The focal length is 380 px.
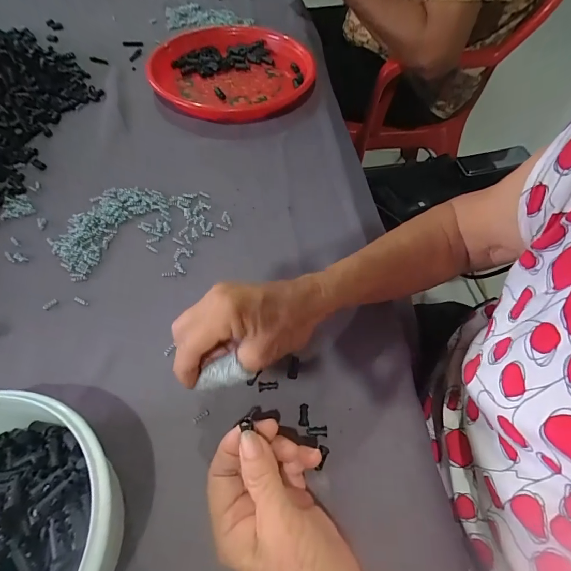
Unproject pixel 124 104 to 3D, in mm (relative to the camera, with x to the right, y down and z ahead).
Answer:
(-236, -267, 552)

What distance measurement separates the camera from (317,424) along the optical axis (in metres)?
0.307

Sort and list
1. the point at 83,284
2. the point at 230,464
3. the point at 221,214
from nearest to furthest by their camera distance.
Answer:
the point at 230,464, the point at 83,284, the point at 221,214

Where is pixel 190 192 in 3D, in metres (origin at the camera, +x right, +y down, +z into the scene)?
(-0.114, -0.111, 0.450)

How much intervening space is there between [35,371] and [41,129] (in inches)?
13.81

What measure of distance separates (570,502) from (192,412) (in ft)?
0.846

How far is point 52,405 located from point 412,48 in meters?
0.701

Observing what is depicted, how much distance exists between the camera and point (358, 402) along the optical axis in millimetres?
317

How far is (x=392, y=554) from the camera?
0.256 metres

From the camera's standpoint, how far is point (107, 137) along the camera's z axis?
0.515 metres

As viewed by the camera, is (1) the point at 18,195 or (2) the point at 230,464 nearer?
(2) the point at 230,464

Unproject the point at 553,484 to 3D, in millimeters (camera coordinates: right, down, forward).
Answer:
(162, 121, 228)

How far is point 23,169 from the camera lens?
46.2cm

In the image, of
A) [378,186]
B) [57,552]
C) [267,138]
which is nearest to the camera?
[57,552]

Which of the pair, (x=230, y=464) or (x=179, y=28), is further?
(x=179, y=28)

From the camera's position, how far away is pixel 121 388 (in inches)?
12.66

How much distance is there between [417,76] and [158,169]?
50.9 cm

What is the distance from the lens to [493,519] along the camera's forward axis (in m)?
0.278

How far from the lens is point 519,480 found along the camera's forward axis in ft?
0.828

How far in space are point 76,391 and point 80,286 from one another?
10.9 centimetres

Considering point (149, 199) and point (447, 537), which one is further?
point (149, 199)

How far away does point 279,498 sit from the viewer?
21.8 centimetres

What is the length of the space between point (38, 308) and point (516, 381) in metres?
0.407
